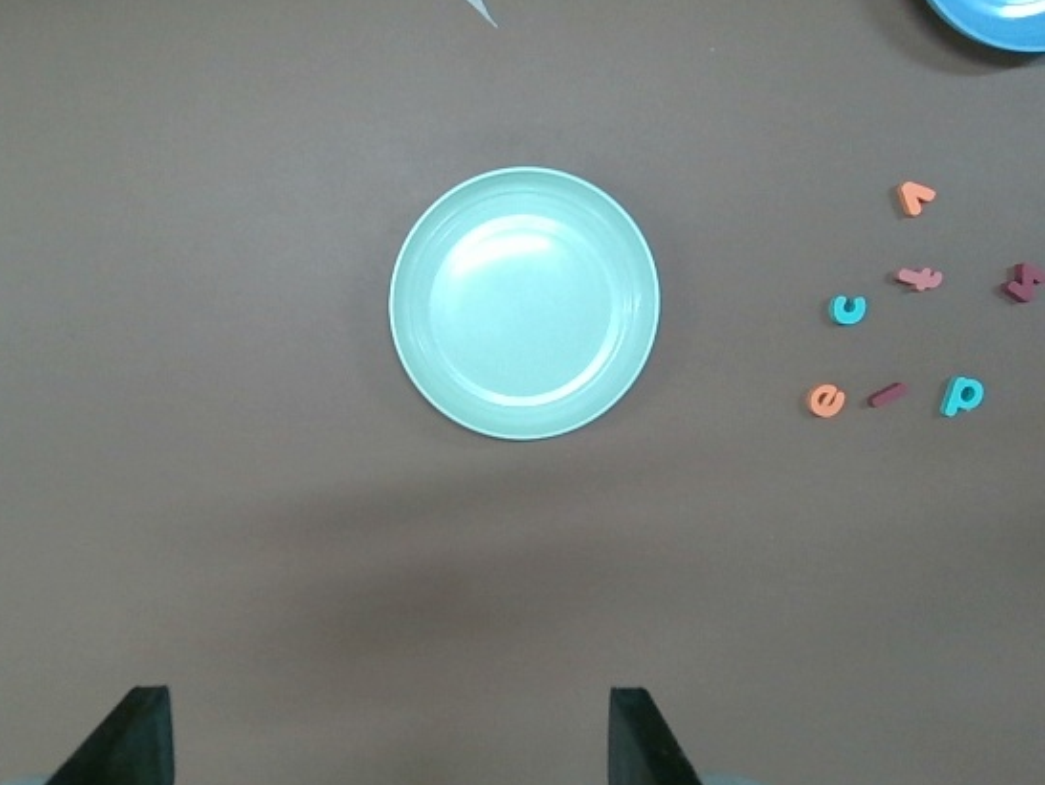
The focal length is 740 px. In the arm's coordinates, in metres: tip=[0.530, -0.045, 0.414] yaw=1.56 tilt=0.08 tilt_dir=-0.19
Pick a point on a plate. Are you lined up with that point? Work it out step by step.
Plate: pixel (523, 288)
Going straight down, the gripper lands at: (433, 410)
Offset right in the picture: about 0.069 m
Offset up in the picture: about 0.092 m
Picture right, in the arm's axes = (cos(yaw), sin(yaw)) = (cos(1.56), sin(1.56)) = (0.011, 1.000)
Picture up, in the arm's axes = (-sin(yaw), cos(yaw)) = (-1.000, 0.011)
Move = offset right * picture right + offset up * picture up = 0.069 * (0.011, 1.000) + 0.092 * (-1.000, 0.011) = (-0.091, 0.070) m
Goal = tip + move = (0.530, -0.045) + (-0.091, 0.070) = (0.439, 0.025) m
Distance to move = sqrt((-0.091)^2 + 0.070^2) = 0.115 m
Lined up (within 0.02 m)? 0.115 >= 0.02, so no
